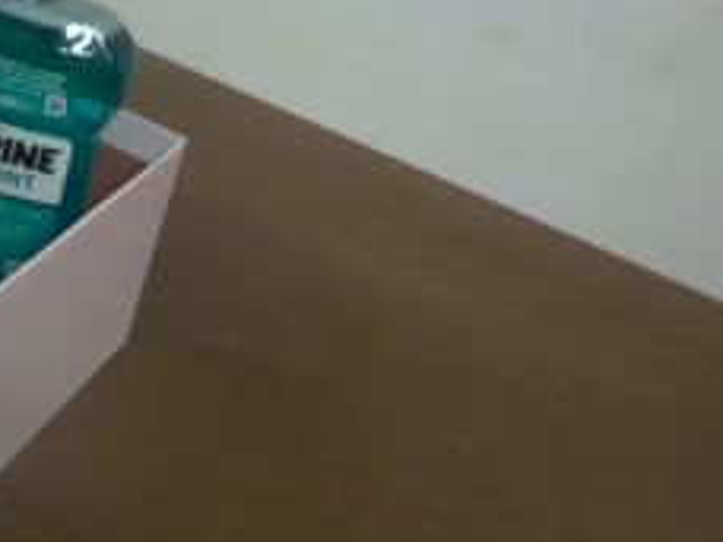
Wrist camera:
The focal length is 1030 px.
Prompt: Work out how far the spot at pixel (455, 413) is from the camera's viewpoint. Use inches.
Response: approximately 18 inches

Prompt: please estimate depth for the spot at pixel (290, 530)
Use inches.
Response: approximately 14 inches

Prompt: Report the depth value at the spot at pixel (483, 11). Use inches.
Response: approximately 23 inches

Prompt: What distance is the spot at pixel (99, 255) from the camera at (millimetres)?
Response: approximately 318 millimetres

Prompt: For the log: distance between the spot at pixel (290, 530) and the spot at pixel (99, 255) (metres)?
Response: approximately 0.11 metres

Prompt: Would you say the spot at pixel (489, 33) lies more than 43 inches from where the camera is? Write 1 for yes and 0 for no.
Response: 0

